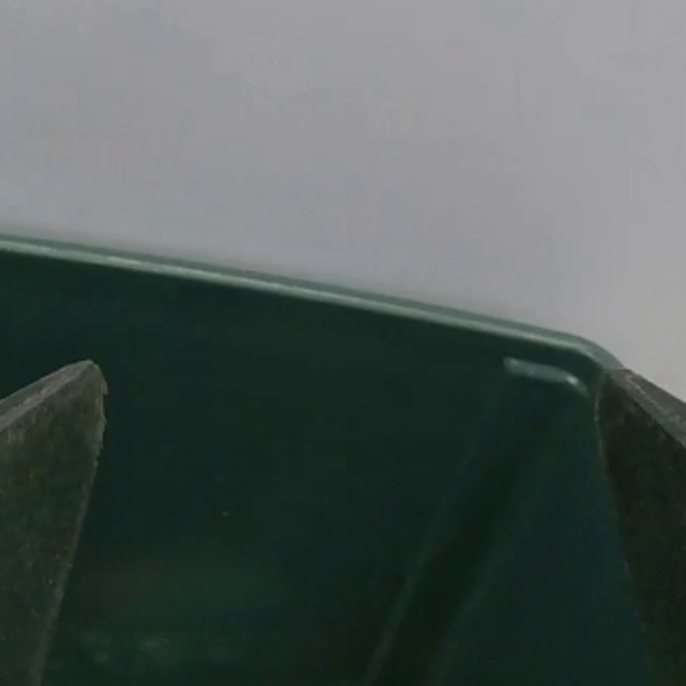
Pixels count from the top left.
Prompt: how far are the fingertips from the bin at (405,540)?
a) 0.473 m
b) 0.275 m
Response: b

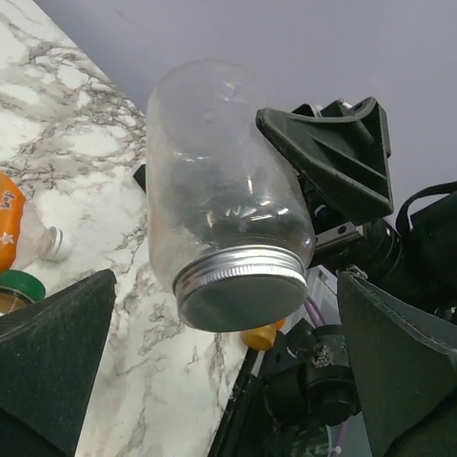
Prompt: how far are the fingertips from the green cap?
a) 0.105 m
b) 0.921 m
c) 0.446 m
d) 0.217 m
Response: d

